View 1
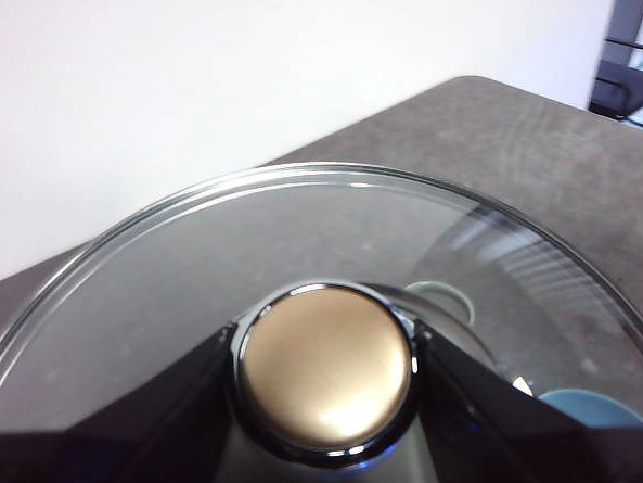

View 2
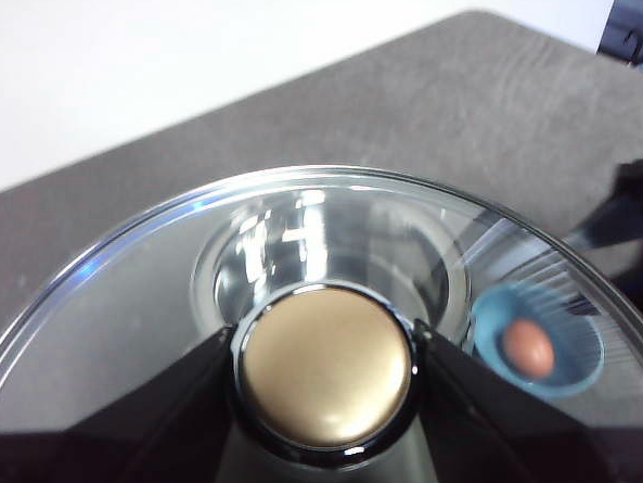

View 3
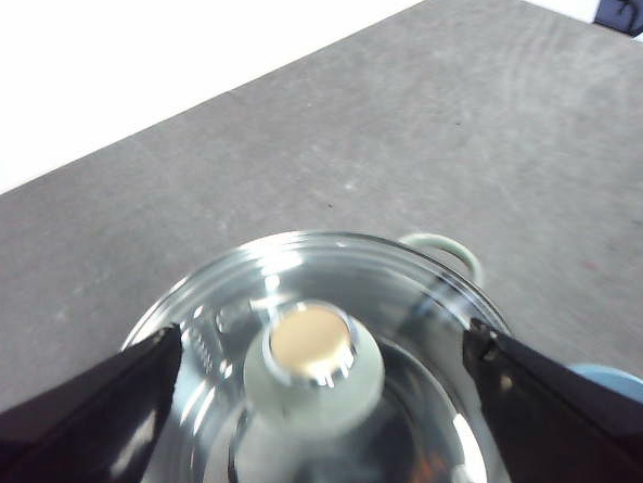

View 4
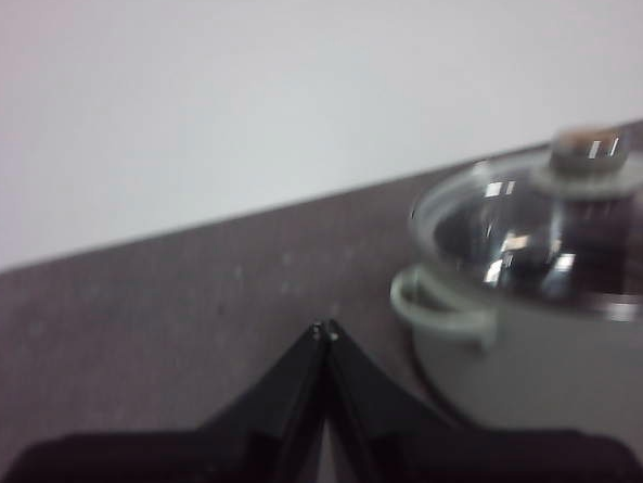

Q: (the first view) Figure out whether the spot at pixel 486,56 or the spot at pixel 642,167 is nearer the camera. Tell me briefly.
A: The spot at pixel 642,167, I think.
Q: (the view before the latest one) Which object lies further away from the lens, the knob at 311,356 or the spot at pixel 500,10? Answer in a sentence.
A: That's the spot at pixel 500,10.
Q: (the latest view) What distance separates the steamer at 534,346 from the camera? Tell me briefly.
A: Approximately 27.4 cm.
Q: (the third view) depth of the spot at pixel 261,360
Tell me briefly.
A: Estimated at 24.7 cm.
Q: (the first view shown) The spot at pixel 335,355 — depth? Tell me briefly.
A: Somewhere near 10.2 cm.
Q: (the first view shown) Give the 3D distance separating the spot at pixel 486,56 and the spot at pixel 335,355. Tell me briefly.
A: About 110.9 cm apart.
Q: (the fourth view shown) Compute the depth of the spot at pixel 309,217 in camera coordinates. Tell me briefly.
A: Depth: 77.5 cm.
